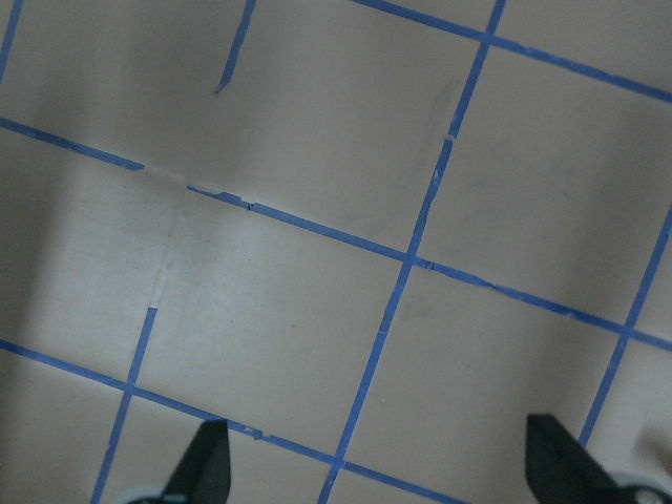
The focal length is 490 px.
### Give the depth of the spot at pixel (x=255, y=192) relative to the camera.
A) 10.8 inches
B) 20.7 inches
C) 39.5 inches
B

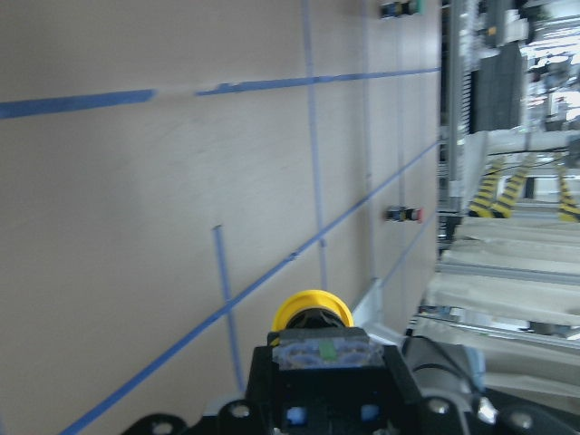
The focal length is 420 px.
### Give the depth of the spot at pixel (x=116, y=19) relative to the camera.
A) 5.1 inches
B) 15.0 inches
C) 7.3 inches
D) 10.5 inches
B

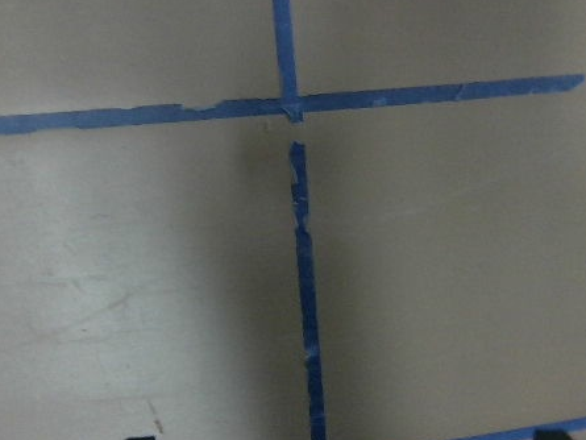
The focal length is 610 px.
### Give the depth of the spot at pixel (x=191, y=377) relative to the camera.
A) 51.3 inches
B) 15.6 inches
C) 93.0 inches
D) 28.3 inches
B

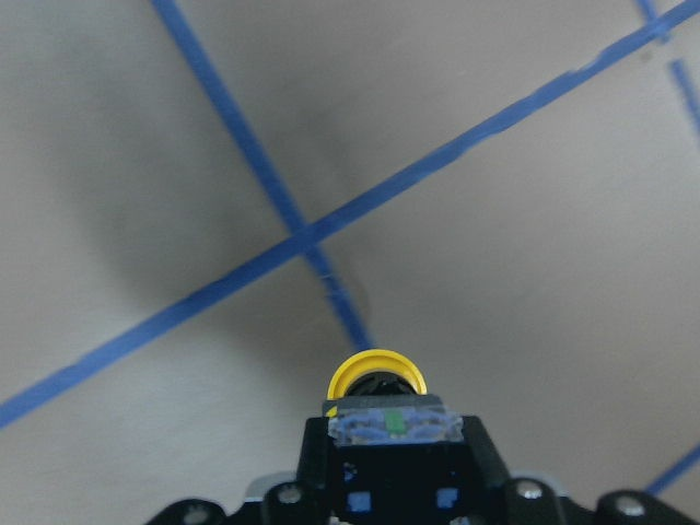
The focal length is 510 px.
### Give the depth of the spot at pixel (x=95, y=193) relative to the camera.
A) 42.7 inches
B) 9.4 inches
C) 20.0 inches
B

